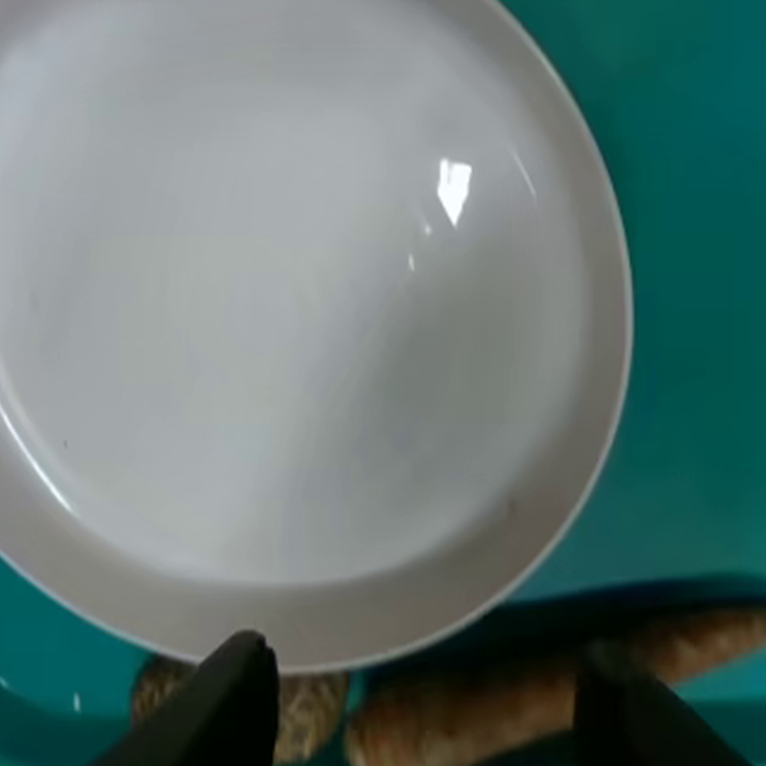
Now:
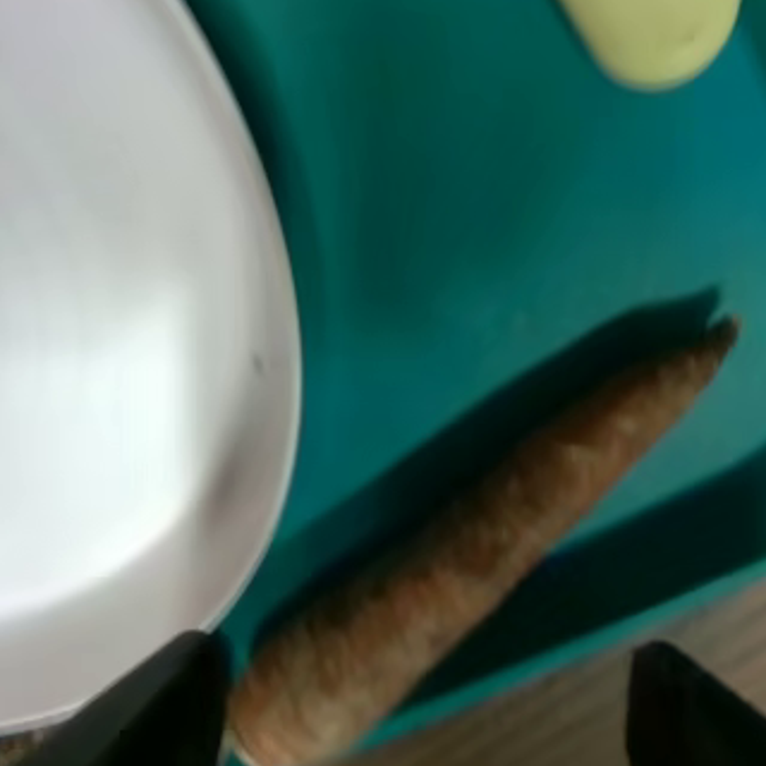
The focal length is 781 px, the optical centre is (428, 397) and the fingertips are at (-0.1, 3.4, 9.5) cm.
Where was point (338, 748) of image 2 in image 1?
out of view
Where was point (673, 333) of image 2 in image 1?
out of view
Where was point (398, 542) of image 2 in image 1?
[528, 651]
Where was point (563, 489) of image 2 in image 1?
[667, 666]
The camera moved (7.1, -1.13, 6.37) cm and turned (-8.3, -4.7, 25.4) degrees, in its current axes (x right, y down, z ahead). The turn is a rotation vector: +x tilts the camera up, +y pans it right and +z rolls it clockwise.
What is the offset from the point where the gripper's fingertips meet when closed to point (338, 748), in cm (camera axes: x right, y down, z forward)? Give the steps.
Match in image 1: out of view, so can't triangulate
Depth ≈ 15.0 cm
Right of the camera = (x - centre x) · depth / focal length = (338 - 428) · 15.0 / 781 = -1.7 cm
Down from the camera = (y - centre y) · depth / focal length = (748 - 397) · 15.0 / 781 = 6.7 cm
From the fingertips = (right, down, depth) - fingertips = (-1.7, 6.7, 15.0) - (-0.1, 3.4, 9.5) = (-1.6, 3.3, 5.5) cm
Is that point where the fingertips would close? no
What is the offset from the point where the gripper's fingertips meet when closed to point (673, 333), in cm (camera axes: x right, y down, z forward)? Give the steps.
Match in image 1: out of view, so can't triangulate
Depth ≈ 13.7 cm
Right of the camera = (x - centre x) · depth / focal length = (673 - 428) · 13.7 / 781 = 4.3 cm
Down from the camera = (y - centre y) · depth / focal length = (333 - 397) · 13.7 / 781 = -1.1 cm
From the fingertips = (right, down, depth) - fingertips = (4.3, -1.1, 13.7) - (-0.1, 3.4, 9.5) = (4.4, -4.5, 4.2) cm
Is that point where the fingertips would close? no
